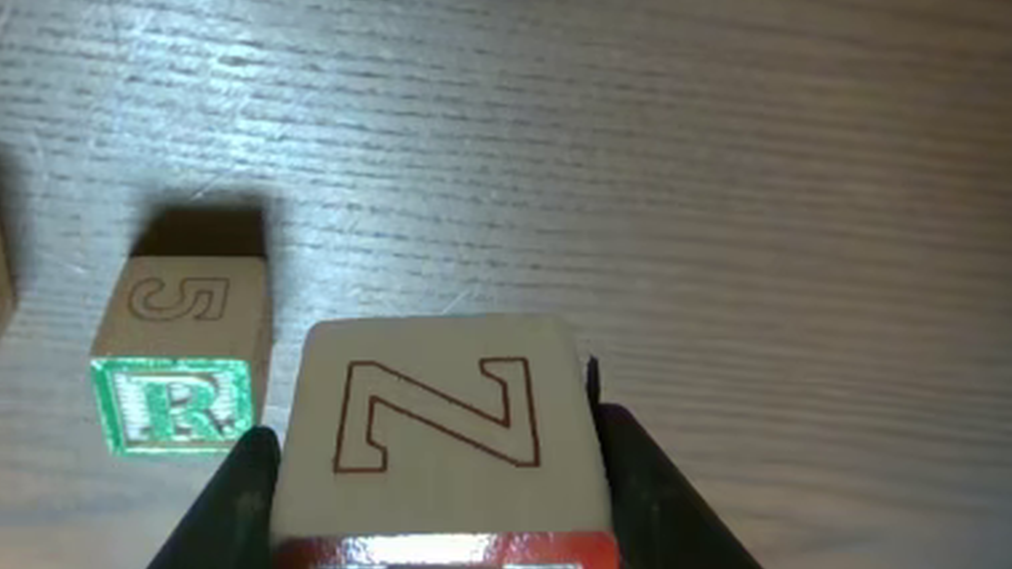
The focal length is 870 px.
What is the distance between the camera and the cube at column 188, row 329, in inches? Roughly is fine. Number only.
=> 7
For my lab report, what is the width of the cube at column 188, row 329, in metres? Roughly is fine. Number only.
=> 0.03
